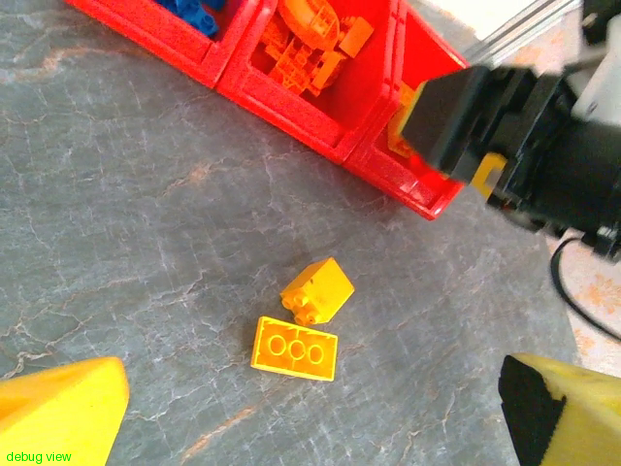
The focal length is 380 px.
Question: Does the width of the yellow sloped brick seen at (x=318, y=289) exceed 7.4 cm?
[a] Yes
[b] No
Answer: b

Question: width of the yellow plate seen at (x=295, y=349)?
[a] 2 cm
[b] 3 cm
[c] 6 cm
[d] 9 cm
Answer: b

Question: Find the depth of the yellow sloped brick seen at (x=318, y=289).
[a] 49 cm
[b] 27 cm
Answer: b

